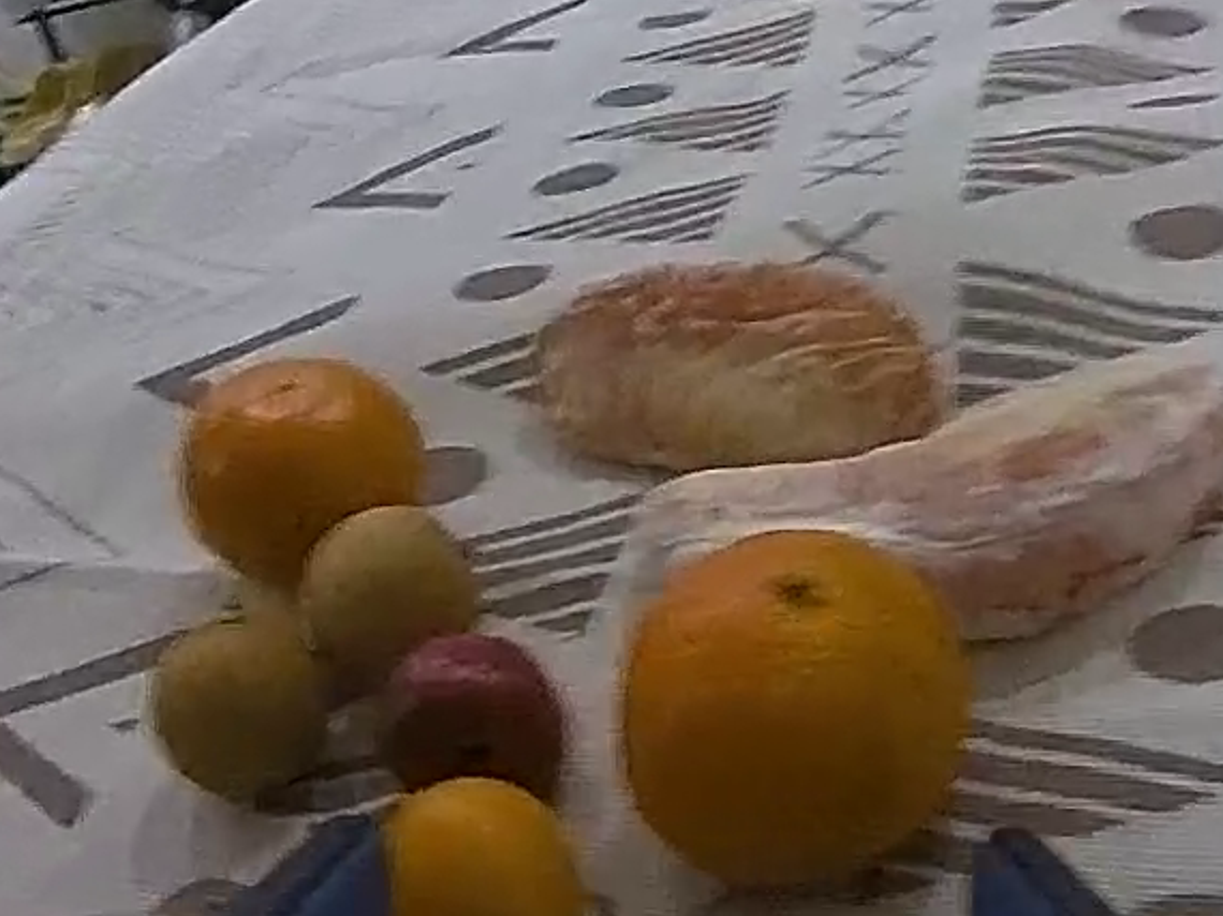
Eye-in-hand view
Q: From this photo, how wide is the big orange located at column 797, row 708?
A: 1.5 inches
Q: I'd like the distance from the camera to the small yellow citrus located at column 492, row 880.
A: 6.8 inches
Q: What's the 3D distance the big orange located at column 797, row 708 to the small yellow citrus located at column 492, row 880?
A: 1.5 inches
